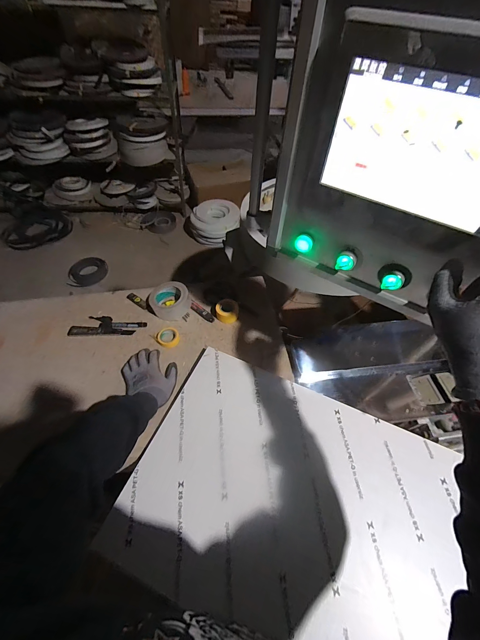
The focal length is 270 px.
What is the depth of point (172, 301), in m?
0.778
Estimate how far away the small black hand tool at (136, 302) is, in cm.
84.3
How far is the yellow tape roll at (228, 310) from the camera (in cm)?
80.5
